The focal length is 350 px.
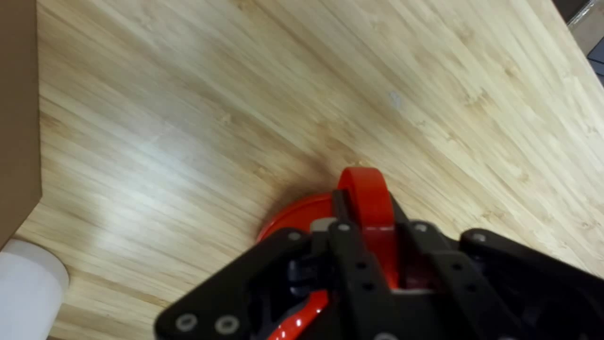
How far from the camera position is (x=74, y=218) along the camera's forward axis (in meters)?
0.200

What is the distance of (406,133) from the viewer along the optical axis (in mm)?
203

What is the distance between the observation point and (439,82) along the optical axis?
18.8cm

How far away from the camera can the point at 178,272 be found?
0.235m

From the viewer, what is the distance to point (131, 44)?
0.506ft

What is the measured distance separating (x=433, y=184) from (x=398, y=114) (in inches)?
2.39

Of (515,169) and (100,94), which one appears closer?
(100,94)

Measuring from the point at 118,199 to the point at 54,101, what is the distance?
6.1cm

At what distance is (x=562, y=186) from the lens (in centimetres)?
24.6

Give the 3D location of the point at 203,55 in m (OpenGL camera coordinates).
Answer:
(-0.046, 0.054, -0.161)

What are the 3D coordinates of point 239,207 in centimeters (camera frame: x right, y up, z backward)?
(-3.8, -2.2, -21.3)

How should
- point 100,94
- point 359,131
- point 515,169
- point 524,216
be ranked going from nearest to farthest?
1. point 100,94
2. point 359,131
3. point 515,169
4. point 524,216

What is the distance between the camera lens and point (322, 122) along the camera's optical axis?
0.624 ft

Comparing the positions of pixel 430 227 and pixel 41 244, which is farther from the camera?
pixel 41 244

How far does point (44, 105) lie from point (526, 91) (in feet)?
0.827

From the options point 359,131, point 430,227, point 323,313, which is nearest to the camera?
point 323,313

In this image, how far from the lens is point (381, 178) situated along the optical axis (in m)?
0.162

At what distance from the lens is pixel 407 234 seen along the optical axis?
129mm

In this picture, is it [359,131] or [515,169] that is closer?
[359,131]

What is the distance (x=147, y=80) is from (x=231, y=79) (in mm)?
39

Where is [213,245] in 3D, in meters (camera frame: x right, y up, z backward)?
(-0.058, -0.048, -0.227)

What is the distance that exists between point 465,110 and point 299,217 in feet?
0.374

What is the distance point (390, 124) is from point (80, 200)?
0.179 meters
